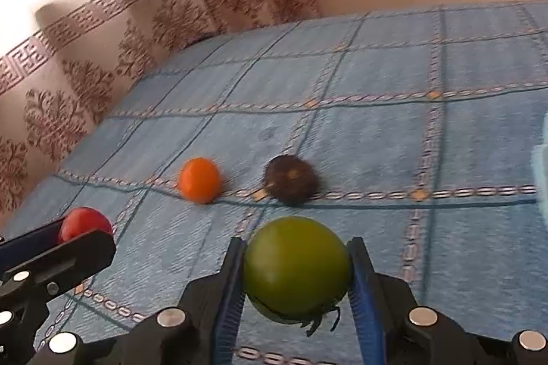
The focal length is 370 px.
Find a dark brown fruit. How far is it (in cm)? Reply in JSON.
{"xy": [289, 177], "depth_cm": 27.0}
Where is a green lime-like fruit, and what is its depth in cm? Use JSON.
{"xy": [296, 268], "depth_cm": 10.2}
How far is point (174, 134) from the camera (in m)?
0.415
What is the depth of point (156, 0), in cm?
68.8
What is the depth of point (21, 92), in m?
0.429
